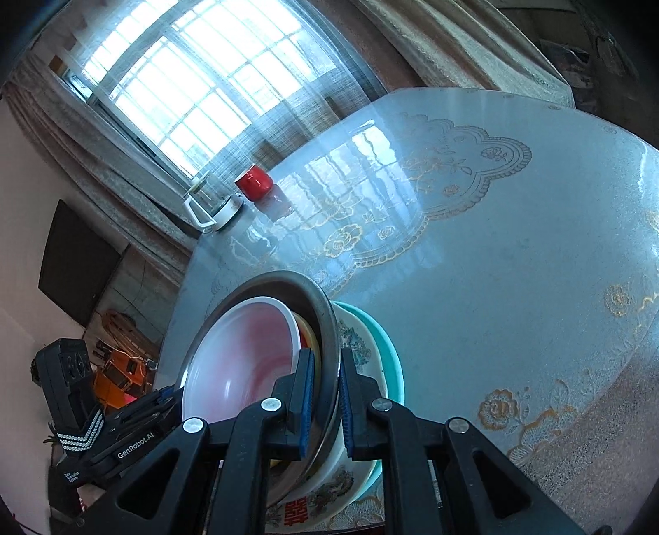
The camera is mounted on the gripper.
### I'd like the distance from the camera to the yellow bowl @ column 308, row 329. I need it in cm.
Roughly 13.1 centimetres.

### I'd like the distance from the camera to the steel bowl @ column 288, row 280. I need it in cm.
Roughly 15.9 centimetres.

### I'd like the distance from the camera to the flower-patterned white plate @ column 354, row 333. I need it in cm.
Roughly 17.2 centimetres.

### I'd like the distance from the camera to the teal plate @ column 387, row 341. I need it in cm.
Roughly 16.6 centimetres.

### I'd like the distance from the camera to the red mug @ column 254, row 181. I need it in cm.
Roughly 62.4 centimetres.

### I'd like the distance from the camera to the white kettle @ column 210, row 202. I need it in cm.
Roughly 73.0 centimetres.

